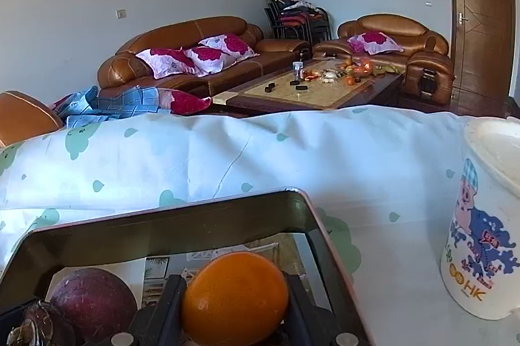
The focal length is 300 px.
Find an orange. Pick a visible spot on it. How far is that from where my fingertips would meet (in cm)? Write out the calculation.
Where the fingertips would meet: at (233, 288), depth ≈ 12.9 cm
Orange: at (234, 299), depth ≈ 9.6 cm
Forward = object depth - fingertip depth = 9.6 - 12.9 = -3.3 cm
Right of the fingertips ≈ 0.0 cm
Down from the fingertips ≈ -0.6 cm
Straight-line distance = √(forward² + right² + down²) = √((-3.3)² + 0.0² + (-0.6)²) = 3.4 cm
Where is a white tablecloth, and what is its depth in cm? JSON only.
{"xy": [209, 158], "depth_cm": 23.8}
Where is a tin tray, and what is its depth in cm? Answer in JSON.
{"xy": [179, 219], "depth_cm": 18.9}
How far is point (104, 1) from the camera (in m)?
2.082
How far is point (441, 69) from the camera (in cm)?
212.6
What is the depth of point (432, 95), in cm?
226.4
